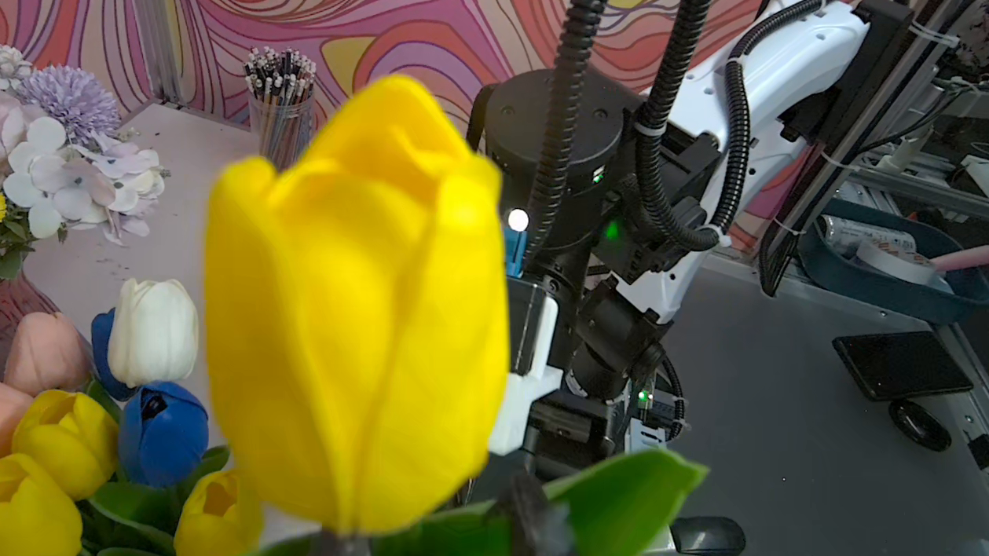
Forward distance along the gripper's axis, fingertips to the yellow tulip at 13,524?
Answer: 4.4 cm
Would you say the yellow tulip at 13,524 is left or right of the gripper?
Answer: left
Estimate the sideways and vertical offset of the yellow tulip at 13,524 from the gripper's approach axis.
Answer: left by 13.5 cm and down by 7.0 cm
